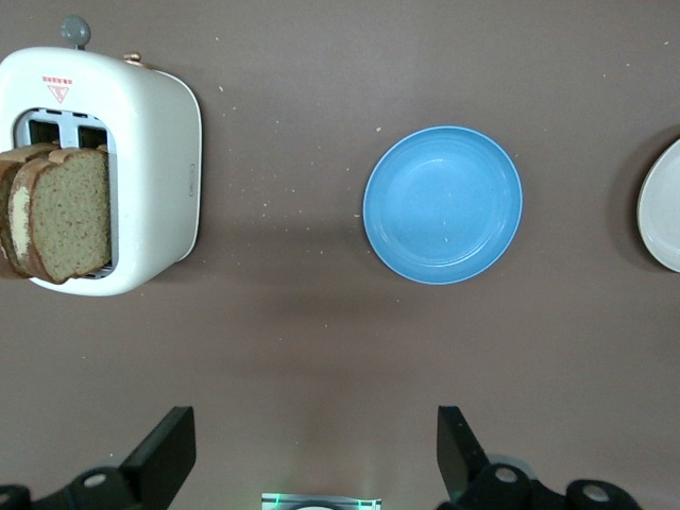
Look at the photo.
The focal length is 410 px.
Depth of the spot at (x=254, y=395) from the viewer in m? Number only.
=> 0.616
The spot at (x=323, y=62) is further than the toaster at (x=149, y=159) by how much in m? Number only.
=> 0.113
Which sits further from the lens, the spot at (x=132, y=121) or the spot at (x=381, y=89)?
=> spot at (x=381, y=89)
Is the spot at (x=158, y=159) less than 0.3 m from the camera?
=> No.
Distance of the spot at (x=358, y=349) from the lens in m? Number only.
=> 0.594
Could you estimate how far the spot at (x=468, y=226) is from the camera in m? Number only.
=> 0.537
